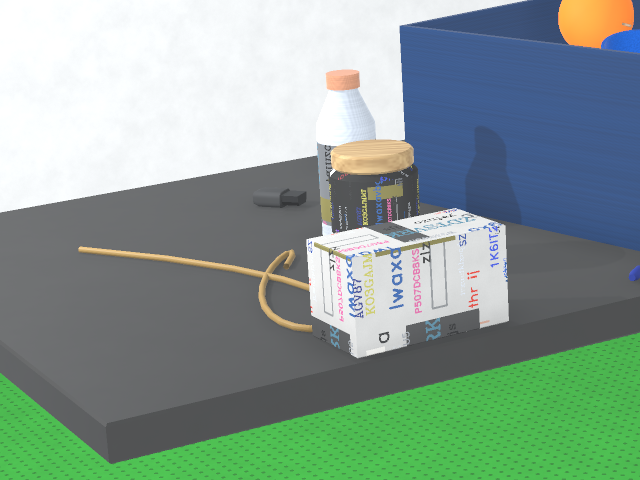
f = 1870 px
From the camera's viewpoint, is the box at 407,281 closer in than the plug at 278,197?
Yep.

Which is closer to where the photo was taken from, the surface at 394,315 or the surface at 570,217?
The surface at 394,315.

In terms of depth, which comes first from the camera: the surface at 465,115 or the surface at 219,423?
The surface at 219,423.

